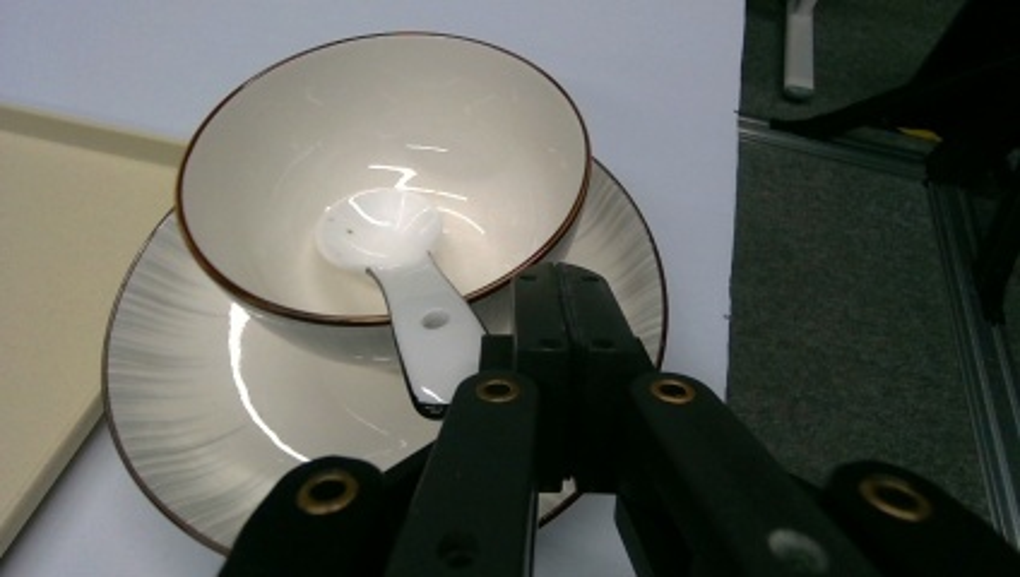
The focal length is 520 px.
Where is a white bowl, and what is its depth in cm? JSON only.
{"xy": [422, 114], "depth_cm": 18.9}
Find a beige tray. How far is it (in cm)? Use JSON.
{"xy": [87, 174], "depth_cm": 24.1}
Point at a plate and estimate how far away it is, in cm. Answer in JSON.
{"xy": [232, 405], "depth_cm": 17.3}
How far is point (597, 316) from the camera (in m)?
0.090
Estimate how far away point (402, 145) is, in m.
0.193
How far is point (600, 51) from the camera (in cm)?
29.5
